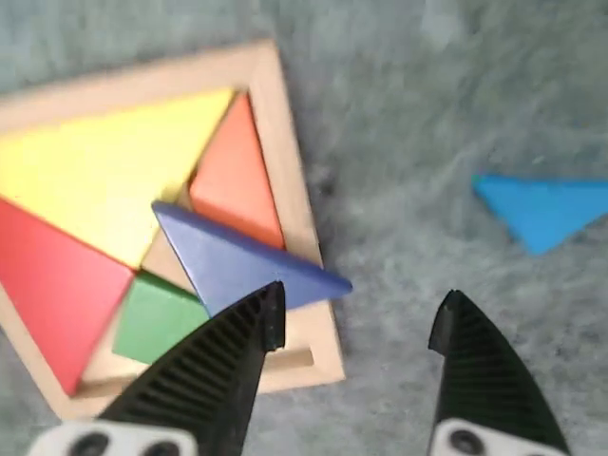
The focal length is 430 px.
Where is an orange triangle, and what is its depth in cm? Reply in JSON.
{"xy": [232, 177], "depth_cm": 13.3}
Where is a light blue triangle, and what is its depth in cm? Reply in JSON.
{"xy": [546, 209], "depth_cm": 13.6}
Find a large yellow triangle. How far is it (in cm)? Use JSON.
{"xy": [104, 180], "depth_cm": 13.4}
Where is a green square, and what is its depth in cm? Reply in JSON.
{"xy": [157, 317], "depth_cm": 15.4}
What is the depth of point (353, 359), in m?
0.172
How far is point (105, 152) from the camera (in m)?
0.131
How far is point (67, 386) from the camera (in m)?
0.170
